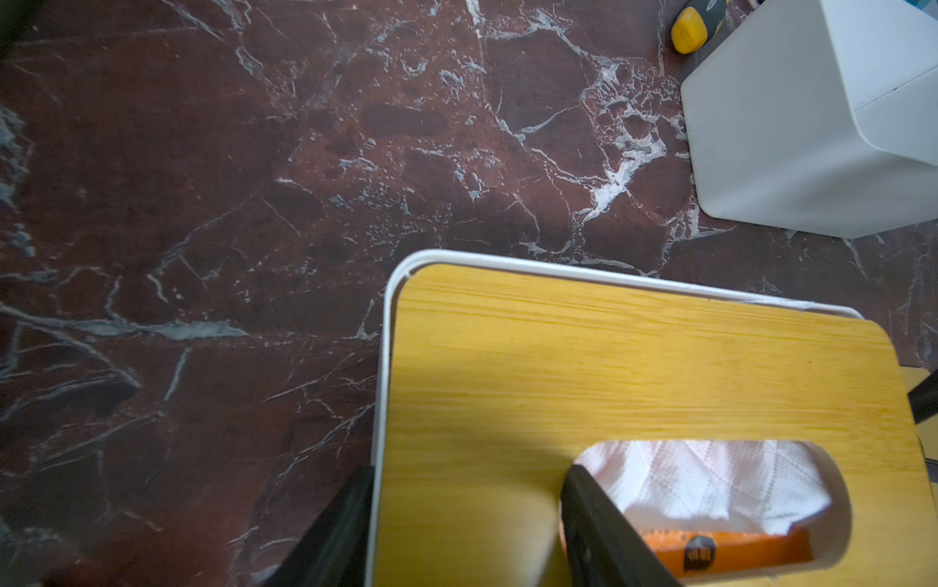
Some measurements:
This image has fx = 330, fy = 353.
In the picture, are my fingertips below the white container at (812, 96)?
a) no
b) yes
b) yes
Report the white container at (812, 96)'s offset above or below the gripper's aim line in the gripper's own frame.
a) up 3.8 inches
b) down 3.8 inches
a) up 3.8 inches
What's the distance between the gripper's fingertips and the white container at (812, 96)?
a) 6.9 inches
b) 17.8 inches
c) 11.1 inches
c) 11.1 inches
